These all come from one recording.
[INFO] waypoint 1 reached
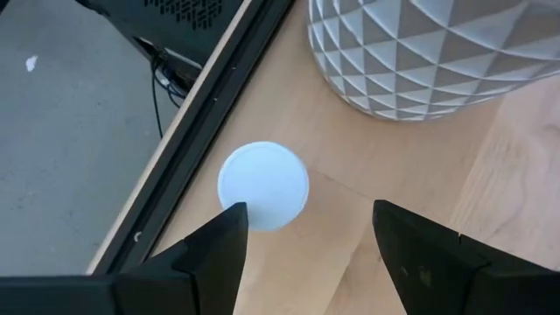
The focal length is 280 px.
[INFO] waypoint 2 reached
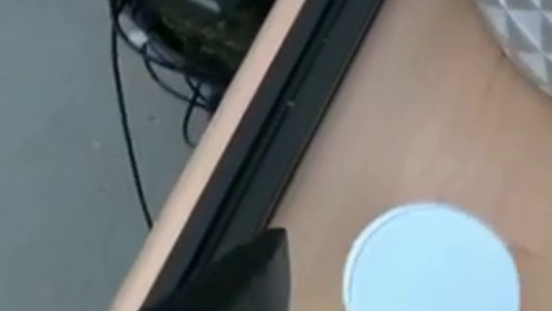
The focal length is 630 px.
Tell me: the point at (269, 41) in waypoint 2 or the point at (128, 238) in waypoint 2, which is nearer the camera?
the point at (269, 41) in waypoint 2

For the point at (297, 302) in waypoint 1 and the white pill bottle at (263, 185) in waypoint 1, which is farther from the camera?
the point at (297, 302) in waypoint 1

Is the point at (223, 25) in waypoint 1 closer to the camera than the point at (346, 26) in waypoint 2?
no

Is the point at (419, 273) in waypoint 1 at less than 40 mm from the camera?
no

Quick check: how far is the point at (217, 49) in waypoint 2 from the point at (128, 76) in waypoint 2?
382 mm

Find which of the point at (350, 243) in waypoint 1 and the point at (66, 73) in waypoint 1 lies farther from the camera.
the point at (66, 73) in waypoint 1

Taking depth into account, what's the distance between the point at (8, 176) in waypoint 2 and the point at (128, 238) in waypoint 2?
223 mm

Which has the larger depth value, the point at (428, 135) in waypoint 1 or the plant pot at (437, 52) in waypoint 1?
the point at (428, 135) in waypoint 1

